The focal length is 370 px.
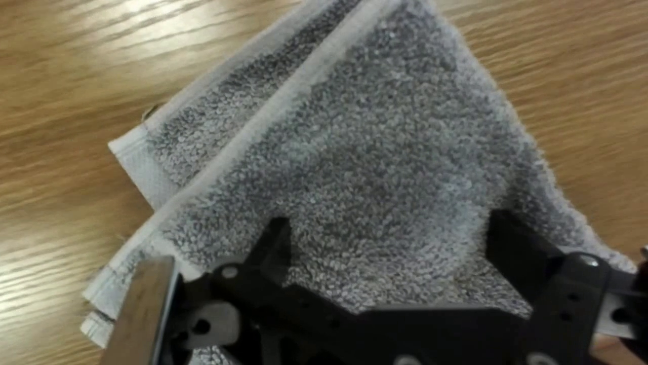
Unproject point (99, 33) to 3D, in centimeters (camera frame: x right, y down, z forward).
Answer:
(-8.4, -5.6, 13.8)

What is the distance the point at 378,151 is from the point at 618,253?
0.384 feet

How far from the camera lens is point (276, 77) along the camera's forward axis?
0.143m

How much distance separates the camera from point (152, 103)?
0.474ft

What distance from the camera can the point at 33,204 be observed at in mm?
151

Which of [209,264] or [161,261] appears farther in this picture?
[209,264]

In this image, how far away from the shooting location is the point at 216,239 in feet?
0.496

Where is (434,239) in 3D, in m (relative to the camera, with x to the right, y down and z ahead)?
(0.046, 0.023, 0.157)

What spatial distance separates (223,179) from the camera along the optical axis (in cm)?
14.5

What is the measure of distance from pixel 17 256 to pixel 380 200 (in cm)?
15.3

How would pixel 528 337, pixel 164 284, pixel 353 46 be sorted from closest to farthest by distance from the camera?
pixel 528 337, pixel 164 284, pixel 353 46

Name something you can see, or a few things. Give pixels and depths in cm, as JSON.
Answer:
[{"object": "cloth", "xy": [384, 132], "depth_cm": 14.6}]

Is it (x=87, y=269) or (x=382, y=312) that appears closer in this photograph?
(x=382, y=312)

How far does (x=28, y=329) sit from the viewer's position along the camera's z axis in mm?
163

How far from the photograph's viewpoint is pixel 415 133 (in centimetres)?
14.7

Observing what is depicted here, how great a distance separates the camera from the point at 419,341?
8.4cm

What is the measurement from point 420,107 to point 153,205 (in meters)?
0.113

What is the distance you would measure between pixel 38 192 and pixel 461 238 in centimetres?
17.5
